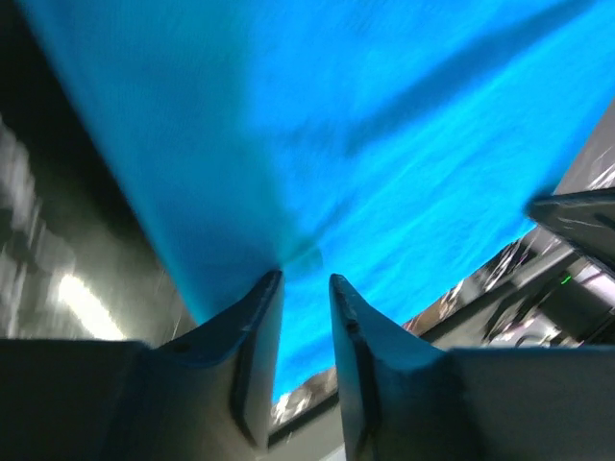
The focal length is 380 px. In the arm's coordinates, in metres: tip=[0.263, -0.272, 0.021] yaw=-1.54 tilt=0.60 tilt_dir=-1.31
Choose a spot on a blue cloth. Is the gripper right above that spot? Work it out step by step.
Blue cloth: at (372, 141)
Spot straight below the gripper: (294, 270)
Error right in the image ~ 0.033 m
Error up in the image ~ 0.050 m
Image right, in the arm's axes = (cos(yaw), sin(yaw)) = (cos(-1.54), sin(-1.54)) = (0.031, -1.000)
Image up, in the arm's axes = (-sin(yaw), cos(yaw)) = (1.000, 0.031)
Move = error right * image right + error up * image up = 0.033 * (0.031, -1.000) + 0.050 * (1.000, 0.031) = (0.051, -0.031) m
Goal = tip + move = (0.263, -0.272) + (0.051, -0.031) = (0.314, -0.303) m
Distance to move = sqrt(0.051**2 + (-0.031)**2) = 0.060 m
Lined up (within 0.02 m)? 0.060 >= 0.02, so no
